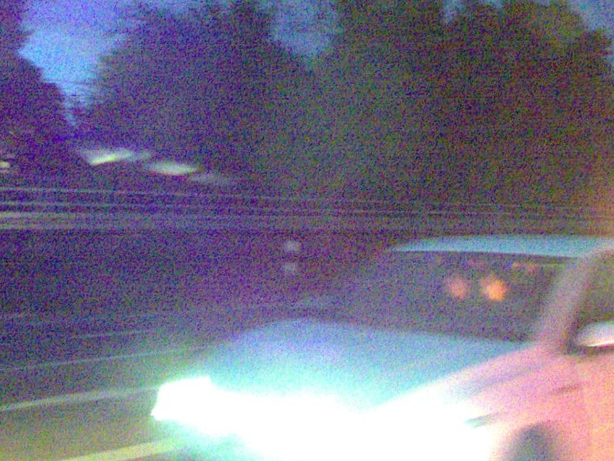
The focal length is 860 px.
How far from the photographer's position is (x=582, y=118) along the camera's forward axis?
115ft

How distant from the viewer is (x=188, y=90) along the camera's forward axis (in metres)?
24.5

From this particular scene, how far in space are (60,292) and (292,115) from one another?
12221 millimetres

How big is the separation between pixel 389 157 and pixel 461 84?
138 inches

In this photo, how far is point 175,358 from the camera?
966 centimetres

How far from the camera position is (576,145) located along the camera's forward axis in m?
35.7

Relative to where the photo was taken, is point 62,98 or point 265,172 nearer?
point 265,172

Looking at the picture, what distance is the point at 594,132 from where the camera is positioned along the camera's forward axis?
35.4 m

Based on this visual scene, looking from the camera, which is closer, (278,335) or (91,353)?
(278,335)

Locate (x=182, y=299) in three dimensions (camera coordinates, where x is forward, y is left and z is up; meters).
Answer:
(15.71, 2.30, -1.21)

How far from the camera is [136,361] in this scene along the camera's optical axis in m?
9.44

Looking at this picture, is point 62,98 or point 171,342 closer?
point 171,342

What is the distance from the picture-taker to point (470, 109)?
32.4 m

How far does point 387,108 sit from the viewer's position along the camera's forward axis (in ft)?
99.3

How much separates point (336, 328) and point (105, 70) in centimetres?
4446

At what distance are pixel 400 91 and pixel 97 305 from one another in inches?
678

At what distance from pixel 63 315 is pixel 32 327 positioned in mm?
1550

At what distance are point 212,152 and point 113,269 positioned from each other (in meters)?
10.2

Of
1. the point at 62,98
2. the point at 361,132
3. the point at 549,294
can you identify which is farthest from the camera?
the point at 62,98

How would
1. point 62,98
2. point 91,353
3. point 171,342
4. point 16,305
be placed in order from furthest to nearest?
point 62,98
point 16,305
point 171,342
point 91,353

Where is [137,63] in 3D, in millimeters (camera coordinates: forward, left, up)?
(47486, 9486, 8994)

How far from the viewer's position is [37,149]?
4050cm

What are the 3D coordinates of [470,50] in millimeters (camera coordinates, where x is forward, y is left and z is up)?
(33172, -5952, 6402)
